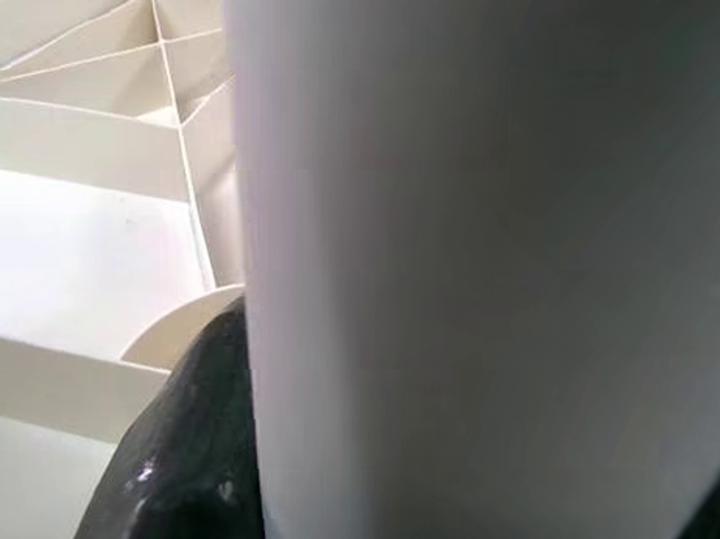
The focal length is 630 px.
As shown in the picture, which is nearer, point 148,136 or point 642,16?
point 642,16

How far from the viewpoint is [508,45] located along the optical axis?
4.0 centimetres

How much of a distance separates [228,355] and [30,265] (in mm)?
156

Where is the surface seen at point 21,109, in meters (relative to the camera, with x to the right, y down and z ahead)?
(-0.125, -0.059, 0.228)

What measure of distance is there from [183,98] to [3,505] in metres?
0.19

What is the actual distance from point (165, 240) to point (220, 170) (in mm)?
44

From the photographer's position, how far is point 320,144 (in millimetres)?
48

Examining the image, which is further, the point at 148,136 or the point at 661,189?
the point at 148,136

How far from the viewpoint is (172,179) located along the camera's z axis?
231 millimetres

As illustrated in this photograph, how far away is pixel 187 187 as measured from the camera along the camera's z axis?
0.744 feet

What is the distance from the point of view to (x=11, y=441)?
0.15 m

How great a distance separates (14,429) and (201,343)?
10.9 centimetres

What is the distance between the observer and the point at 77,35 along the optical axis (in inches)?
11.67

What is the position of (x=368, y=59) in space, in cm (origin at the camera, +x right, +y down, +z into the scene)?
(0.1, -1.5, 4.4)

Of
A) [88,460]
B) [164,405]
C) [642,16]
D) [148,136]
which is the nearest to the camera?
[642,16]

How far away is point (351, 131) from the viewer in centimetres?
4.6

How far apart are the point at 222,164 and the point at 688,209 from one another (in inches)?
8.52

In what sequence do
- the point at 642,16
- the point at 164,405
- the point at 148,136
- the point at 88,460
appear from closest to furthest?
the point at 642,16, the point at 164,405, the point at 88,460, the point at 148,136

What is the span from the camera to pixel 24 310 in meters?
0.18

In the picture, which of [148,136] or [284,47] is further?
[148,136]

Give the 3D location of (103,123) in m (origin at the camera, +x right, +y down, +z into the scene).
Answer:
(-0.093, -0.053, 0.226)

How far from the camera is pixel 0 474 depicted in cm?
14.0
